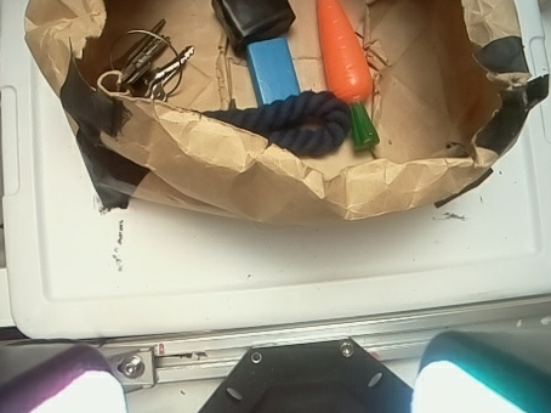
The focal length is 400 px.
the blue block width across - 1.2 inches
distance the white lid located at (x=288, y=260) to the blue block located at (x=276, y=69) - 5.2 inches
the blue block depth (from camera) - 10.8 inches
